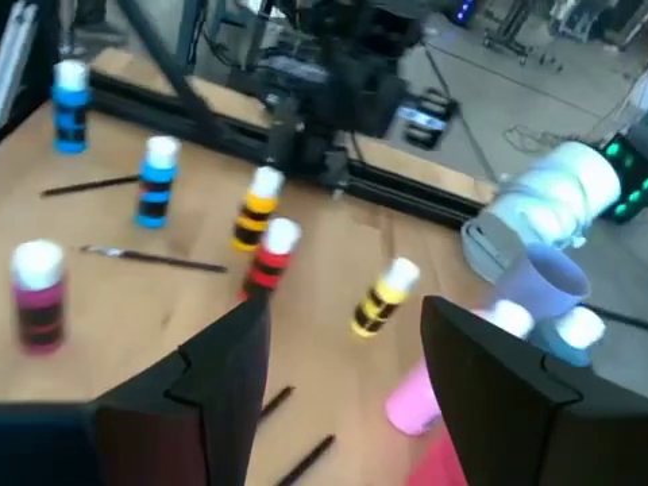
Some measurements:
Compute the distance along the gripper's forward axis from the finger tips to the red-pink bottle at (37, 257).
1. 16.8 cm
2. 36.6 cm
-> 1. 16.8 cm
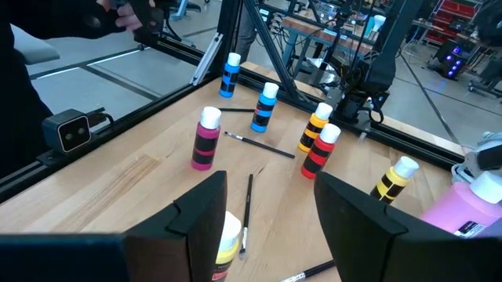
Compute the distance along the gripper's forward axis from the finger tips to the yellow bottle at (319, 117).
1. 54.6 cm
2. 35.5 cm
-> 2. 35.5 cm
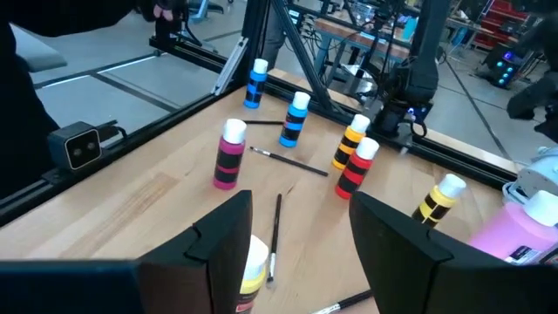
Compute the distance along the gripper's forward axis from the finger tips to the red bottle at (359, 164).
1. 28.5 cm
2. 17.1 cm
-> 1. 28.5 cm
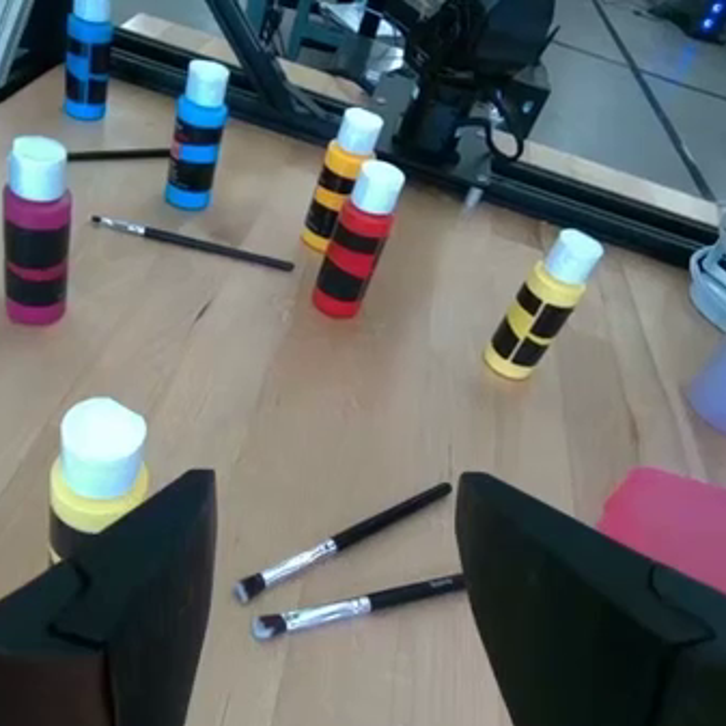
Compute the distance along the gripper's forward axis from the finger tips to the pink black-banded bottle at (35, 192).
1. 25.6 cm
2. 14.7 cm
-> 1. 25.6 cm
